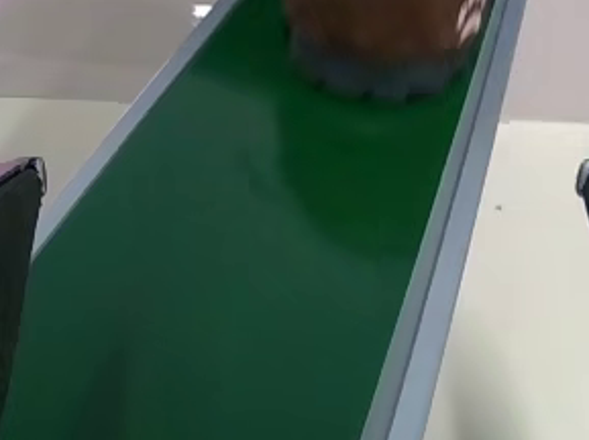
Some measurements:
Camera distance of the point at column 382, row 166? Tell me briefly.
Depth: 7.2 inches.
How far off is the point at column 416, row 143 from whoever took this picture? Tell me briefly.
Roughly 7.4 inches from the viewpoint.
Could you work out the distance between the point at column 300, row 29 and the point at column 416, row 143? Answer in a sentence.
It's about 1.8 inches.
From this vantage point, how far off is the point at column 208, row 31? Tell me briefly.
About 8.7 inches.
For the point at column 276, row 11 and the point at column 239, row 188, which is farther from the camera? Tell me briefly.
The point at column 276, row 11.
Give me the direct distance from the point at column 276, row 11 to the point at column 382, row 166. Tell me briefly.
roughly 2.9 inches
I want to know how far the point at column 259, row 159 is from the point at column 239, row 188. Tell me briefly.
Around 0.4 inches.
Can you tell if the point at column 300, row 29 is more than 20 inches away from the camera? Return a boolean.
False
